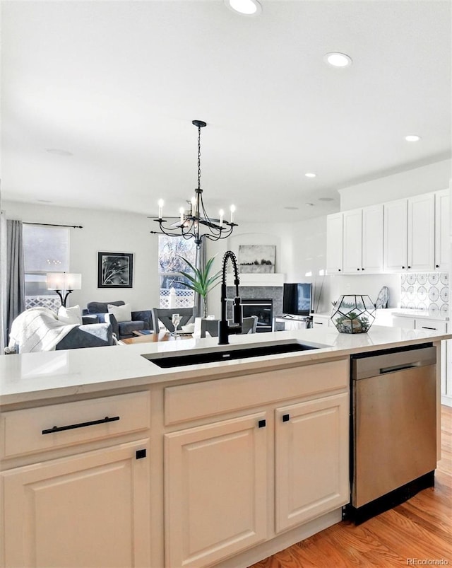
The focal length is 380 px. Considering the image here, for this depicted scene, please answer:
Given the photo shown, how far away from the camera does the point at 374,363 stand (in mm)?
1979

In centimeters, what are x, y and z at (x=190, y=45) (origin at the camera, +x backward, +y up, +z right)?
(-211, 134, -20)

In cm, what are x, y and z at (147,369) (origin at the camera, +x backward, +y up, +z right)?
(-142, -32, -30)

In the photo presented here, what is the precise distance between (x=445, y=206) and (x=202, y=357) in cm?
330

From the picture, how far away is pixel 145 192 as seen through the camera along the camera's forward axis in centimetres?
568

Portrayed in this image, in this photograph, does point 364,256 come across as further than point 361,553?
Yes

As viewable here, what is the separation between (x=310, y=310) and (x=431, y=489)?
4.89 m

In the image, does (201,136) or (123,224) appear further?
(123,224)

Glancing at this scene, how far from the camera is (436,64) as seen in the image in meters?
2.28

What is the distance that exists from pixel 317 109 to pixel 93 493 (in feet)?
9.36

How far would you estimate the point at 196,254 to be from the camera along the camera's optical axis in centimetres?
823

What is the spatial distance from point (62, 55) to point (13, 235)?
498 cm

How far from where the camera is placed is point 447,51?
84.7 inches

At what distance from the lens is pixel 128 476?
1319 millimetres

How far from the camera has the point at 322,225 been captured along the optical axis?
7453 mm

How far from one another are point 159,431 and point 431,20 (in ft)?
7.61

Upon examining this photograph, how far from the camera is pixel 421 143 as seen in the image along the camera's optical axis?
11.6ft

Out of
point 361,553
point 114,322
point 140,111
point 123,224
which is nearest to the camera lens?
point 361,553

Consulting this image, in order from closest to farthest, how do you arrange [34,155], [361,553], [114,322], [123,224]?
1. [361,553]
2. [34,155]
3. [114,322]
4. [123,224]

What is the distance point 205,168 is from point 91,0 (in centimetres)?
273

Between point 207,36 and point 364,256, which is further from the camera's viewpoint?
point 364,256

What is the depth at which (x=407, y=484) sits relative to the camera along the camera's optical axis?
7.10 ft

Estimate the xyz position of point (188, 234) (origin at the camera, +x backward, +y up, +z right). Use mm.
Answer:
(-4047, 532, -399)
